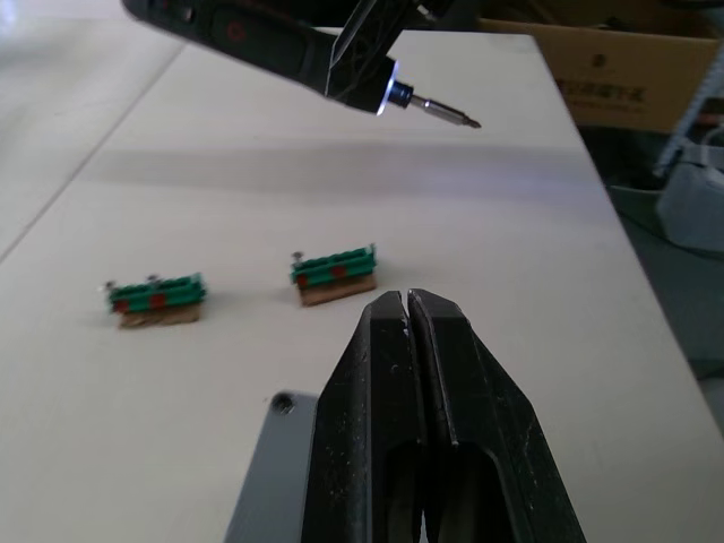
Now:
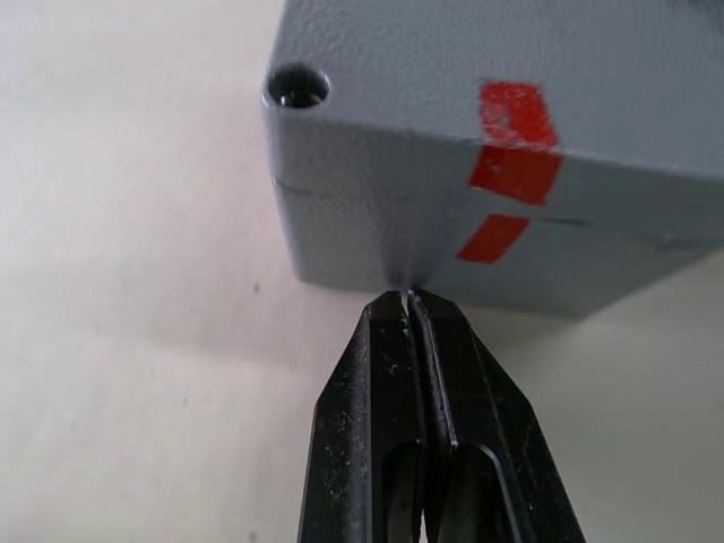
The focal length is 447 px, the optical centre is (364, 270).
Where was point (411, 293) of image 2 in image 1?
on the gripper
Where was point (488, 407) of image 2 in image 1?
on the gripper
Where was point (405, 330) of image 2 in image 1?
on the gripper
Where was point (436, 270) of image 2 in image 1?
out of view
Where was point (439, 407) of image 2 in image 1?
on the gripper
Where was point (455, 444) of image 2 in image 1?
on the gripper
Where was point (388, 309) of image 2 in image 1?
on the gripper
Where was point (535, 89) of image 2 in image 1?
out of view
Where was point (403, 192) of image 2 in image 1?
out of view
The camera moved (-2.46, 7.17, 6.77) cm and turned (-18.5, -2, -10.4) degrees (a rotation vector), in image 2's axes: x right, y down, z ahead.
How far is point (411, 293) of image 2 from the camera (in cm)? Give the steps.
Match in image 1: it moves with the camera, so can't triangulate
Depth: about 9.1 cm
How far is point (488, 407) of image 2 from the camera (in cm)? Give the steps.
Match in image 1: it moves with the camera, so can't triangulate
Depth: about 6.2 cm
